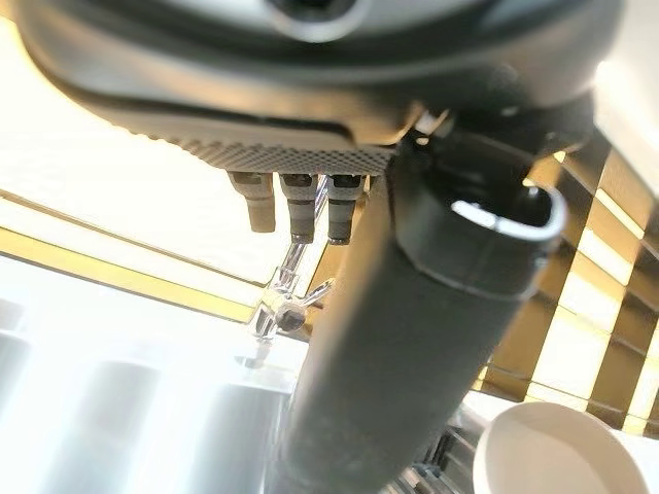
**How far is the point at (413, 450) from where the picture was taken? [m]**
Estimated at 0.083 m.

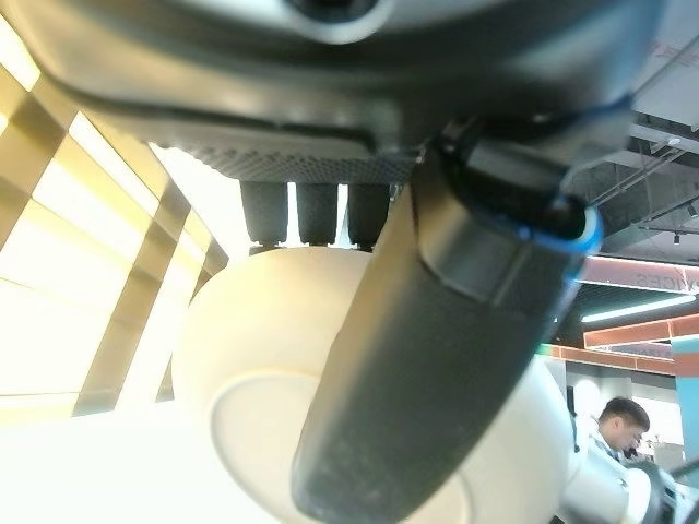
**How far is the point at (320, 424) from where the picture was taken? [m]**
Estimated at 0.082 m.

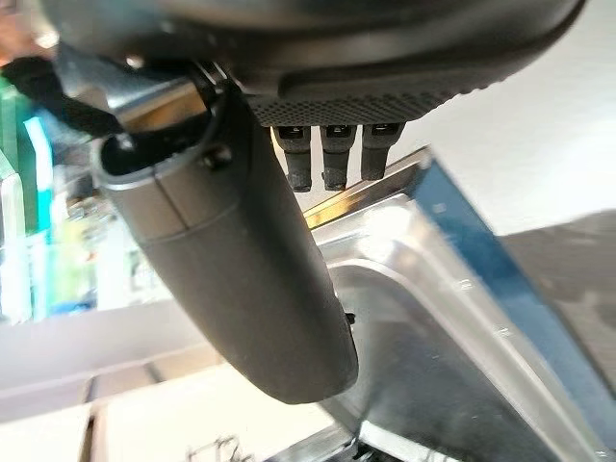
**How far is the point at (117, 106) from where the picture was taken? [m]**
Estimated at 0.050 m.

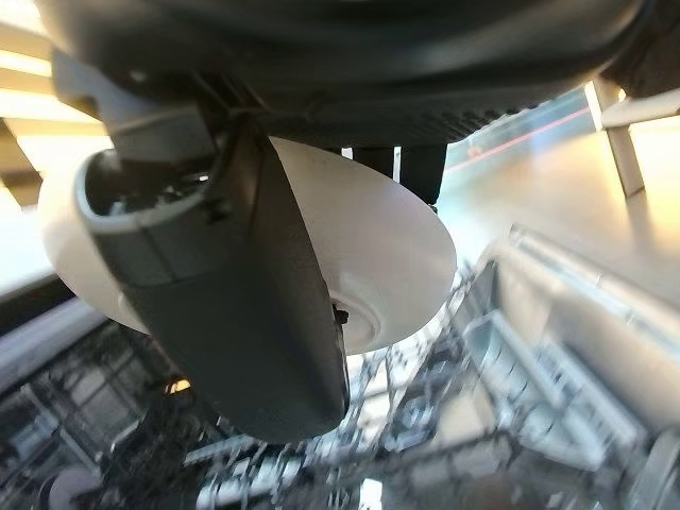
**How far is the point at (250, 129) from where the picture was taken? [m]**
Estimated at 0.056 m.

